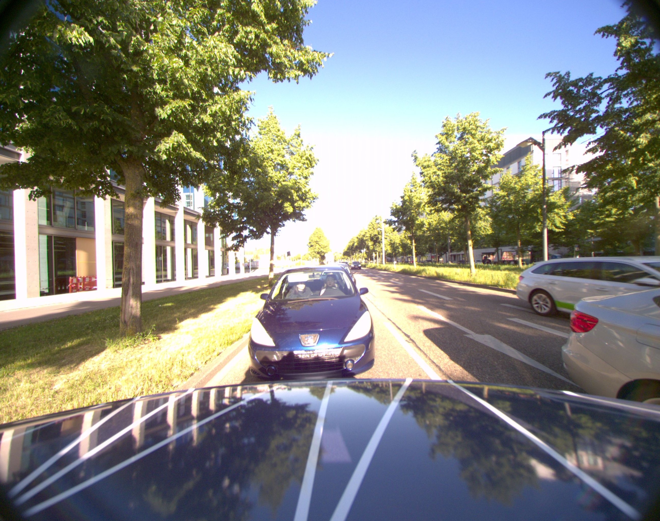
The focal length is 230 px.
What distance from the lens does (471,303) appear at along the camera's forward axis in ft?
27.2

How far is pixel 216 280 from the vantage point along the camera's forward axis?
76.0 ft

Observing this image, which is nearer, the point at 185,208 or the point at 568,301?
the point at 568,301

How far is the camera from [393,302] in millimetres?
9259

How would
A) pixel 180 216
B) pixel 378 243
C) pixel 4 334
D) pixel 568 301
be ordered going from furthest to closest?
pixel 378 243
pixel 180 216
pixel 4 334
pixel 568 301

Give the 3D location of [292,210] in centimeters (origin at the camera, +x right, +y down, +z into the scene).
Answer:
(-219, -295, 1303)

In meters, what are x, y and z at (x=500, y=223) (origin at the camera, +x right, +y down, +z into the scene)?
(18.31, -4.30, 25.02)

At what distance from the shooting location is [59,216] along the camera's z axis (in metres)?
14.3

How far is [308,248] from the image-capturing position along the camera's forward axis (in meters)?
53.0

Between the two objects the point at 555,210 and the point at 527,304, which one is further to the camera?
the point at 555,210

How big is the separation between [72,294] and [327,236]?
53934 mm

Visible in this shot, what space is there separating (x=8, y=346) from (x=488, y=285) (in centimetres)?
1612

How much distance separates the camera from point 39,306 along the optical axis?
9.79m

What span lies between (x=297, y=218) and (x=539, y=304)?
13262 mm

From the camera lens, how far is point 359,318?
10.6ft

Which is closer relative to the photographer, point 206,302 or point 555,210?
point 206,302

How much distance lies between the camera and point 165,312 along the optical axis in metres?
8.07

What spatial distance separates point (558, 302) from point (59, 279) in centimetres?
2379

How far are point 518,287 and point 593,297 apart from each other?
5.83ft

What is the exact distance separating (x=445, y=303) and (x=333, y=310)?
6.69 m

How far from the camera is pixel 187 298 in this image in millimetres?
11180

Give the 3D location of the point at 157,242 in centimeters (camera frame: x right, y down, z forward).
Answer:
(-1620, -192, 2165)

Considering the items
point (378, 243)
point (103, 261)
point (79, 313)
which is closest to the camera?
point (79, 313)
